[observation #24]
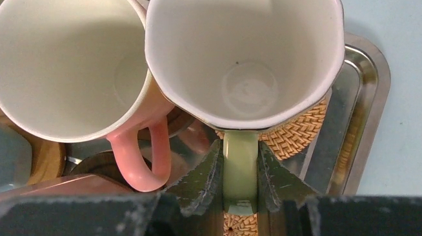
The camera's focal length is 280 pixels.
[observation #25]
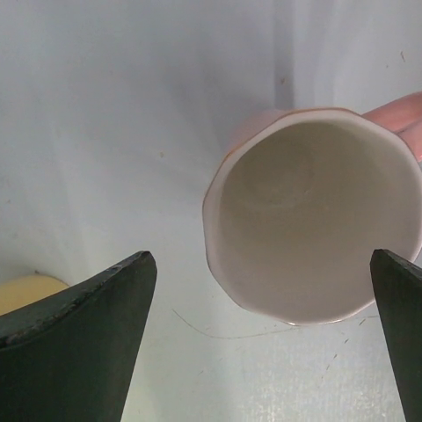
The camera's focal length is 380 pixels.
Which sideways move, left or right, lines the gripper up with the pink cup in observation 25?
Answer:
right
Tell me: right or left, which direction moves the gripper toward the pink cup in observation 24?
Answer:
left
